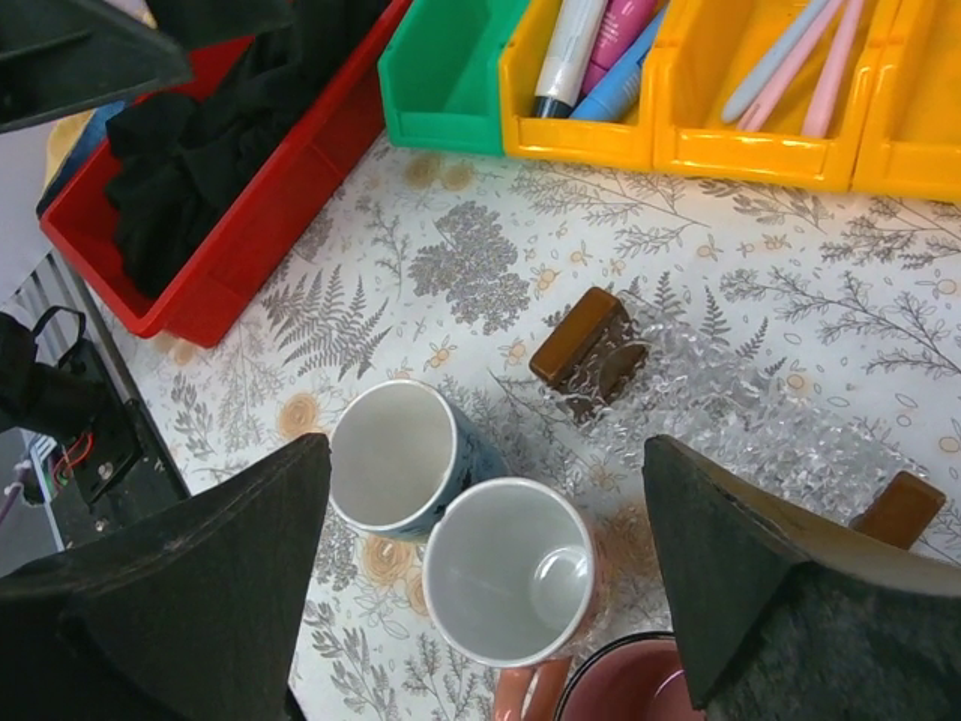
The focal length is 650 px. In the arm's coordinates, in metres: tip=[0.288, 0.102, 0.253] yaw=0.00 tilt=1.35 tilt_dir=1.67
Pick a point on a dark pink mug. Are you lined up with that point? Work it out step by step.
Dark pink mug: at (626, 684)
Where the gripper would land if it went straight down: (686, 585)
Offset right in the image ≈ -0.017 m
Offset up in the image ≈ -0.049 m
Image right, in the arm's axes = (cos(yaw), sin(yaw)) = (cos(0.00), sin(0.00)) = (1.000, 0.000)
Image up, in the arm's axes = (-sin(yaw), cos(yaw)) = (0.000, 1.000)
Move = offset right × image right + offset up × image up = -0.017 × (1.000, 0.000) + (-0.049) × (0.000, 1.000) = (-0.017, -0.049) m
Target = tip + move = (0.288, 0.102) + (-0.017, -0.049) = (0.271, 0.053) m
Distance to move = √((-0.017)² + (-0.049)²) = 0.052 m
Lined up (within 0.02 m)? 0.052 ≥ 0.02, so no
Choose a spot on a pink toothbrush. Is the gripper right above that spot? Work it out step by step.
Pink toothbrush: at (756, 116)
Where the gripper would land if it went straight down: (686, 585)
Offset right in the image ≈ 0.088 m
Offset up in the image ≈ 0.284 m
Image right, in the arm's axes = (cos(yaw), sin(yaw)) = (cos(0.00), sin(0.00)) = (1.000, 0.000)
Image up, in the arm's axes = (-sin(yaw), cos(yaw)) = (0.000, 1.000)
Move = offset right × image right + offset up × image up = 0.088 × (1.000, 0.000) + 0.284 × (0.000, 1.000) = (0.088, 0.284) m
Target = tip + move = (0.288, 0.102) + (0.088, 0.284) = (0.376, 0.386) m
Distance to move = √(0.088² + 0.284²) = 0.297 m
Lined up (within 0.02 m)? 0.297 ≥ 0.02, so no
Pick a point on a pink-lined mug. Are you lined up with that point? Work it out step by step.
Pink-lined mug: at (512, 570)
Where the gripper would land if it went straight down: (686, 585)
Offset right in the image ≈ -0.088 m
Offset up in the image ≈ 0.009 m
Image right, in the arm's axes = (cos(yaw), sin(yaw)) = (cos(0.00), sin(0.00)) = (1.000, 0.000)
Image up, in the arm's axes = (-sin(yaw), cos(yaw)) = (0.000, 1.000)
Move = offset right × image right + offset up × image up = -0.088 × (1.000, 0.000) + 0.009 × (0.000, 1.000) = (-0.088, 0.009) m
Target = tip + move = (0.288, 0.102) + (-0.088, 0.009) = (0.200, 0.111) m
Distance to move = √((-0.088)² + 0.009²) = 0.088 m
Lined up (within 0.02 m)? 0.088 ≥ 0.02, so no
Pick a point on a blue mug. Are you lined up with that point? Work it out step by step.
Blue mug: at (415, 454)
Where the gripper would land if it went straight down: (686, 585)
Offset right in the image ≈ -0.137 m
Offset up in the image ≈ 0.075 m
Image right, in the arm's axes = (cos(yaw), sin(yaw)) = (cos(0.00), sin(0.00)) = (1.000, 0.000)
Image up, in the arm's axes = (-sin(yaw), cos(yaw)) = (0.000, 1.000)
Move = offset right × image right + offset up × image up = -0.137 × (1.000, 0.000) + 0.075 × (0.000, 1.000) = (-0.137, 0.075) m
Target = tip + move = (0.288, 0.102) + (-0.137, 0.075) = (0.151, 0.177) m
Distance to move = √((-0.137)² + 0.075²) = 0.156 m
Lined up (within 0.02 m)? 0.156 ≥ 0.02, so no
